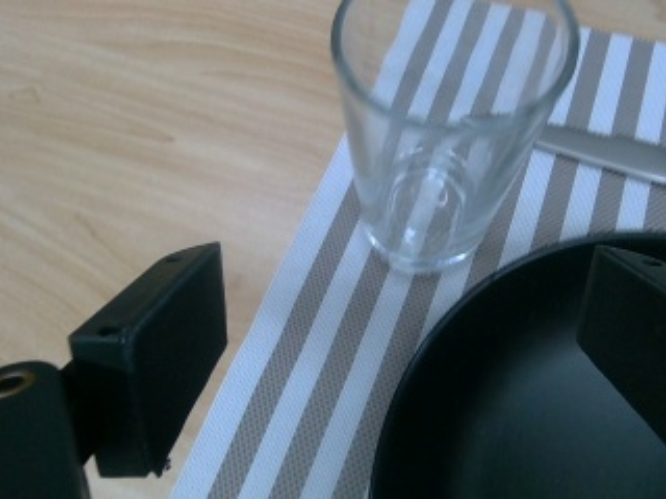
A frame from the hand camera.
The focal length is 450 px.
Q1. Give me the depth of the striped placemat near [313, 396]. Answer in inches.
A1. 7.5 in.

Q2. What depth does the camera see the knife near [654, 165] at (inches)?
A2. 8.2 in.

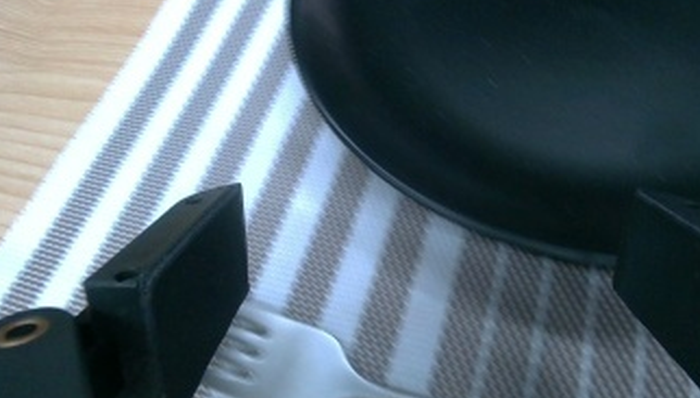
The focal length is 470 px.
Q3. Give me the depth of the silver fork near [359, 388]. Answer in inches.
A3. 4.9 in.

Q4. What depth does the camera see the surface at [607, 309] at (inches)?
A4. 4.8 in.

